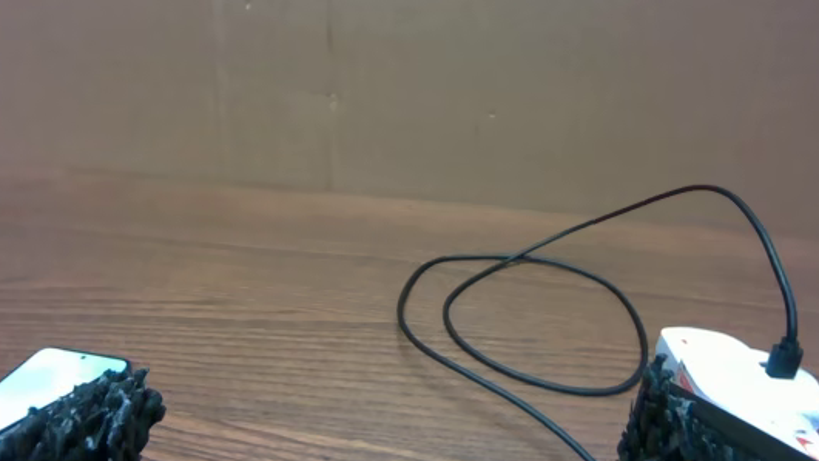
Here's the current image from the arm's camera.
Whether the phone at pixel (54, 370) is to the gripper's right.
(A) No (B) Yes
A

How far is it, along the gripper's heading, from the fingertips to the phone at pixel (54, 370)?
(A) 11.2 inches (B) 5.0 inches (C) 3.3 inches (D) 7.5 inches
D

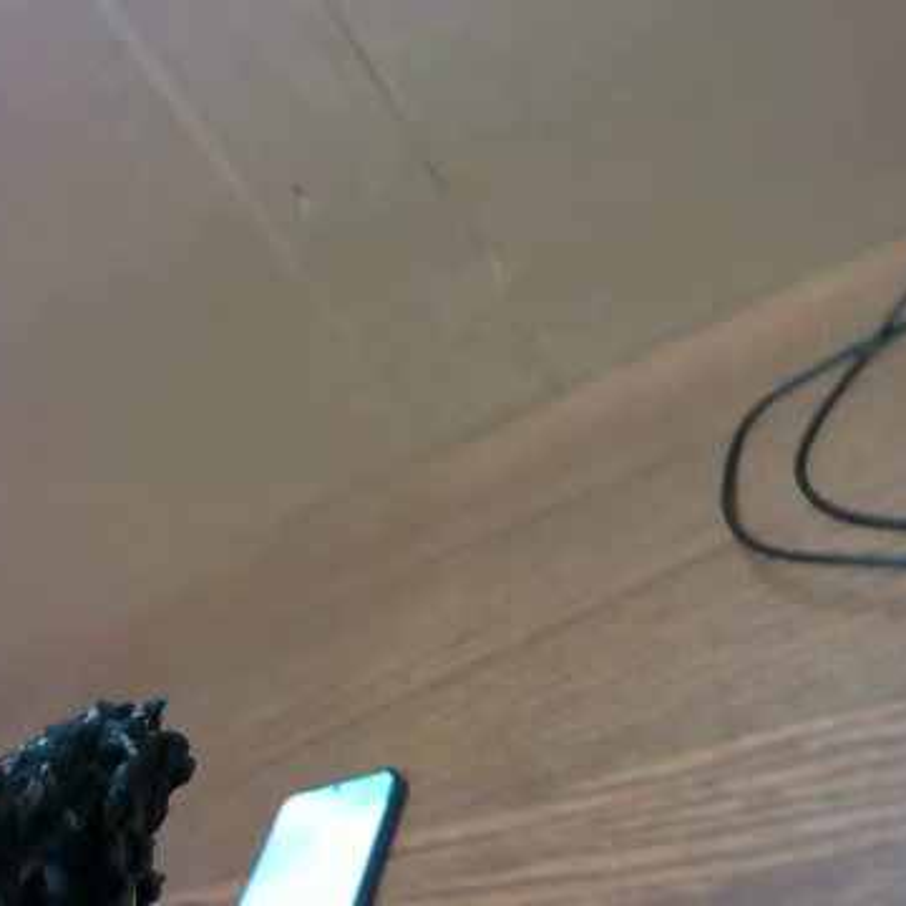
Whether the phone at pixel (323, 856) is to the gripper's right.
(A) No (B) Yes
A

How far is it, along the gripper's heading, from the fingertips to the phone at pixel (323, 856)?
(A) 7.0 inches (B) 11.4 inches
A

